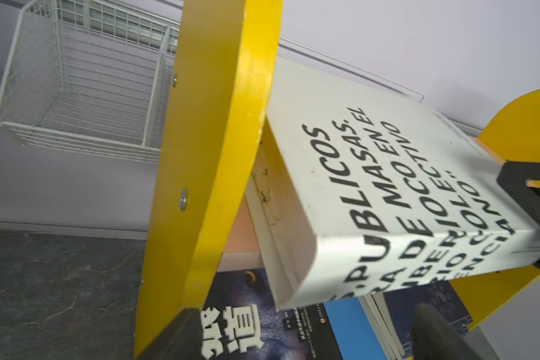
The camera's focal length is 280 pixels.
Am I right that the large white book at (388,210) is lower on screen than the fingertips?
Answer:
no
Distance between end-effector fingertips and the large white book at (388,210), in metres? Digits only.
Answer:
0.056
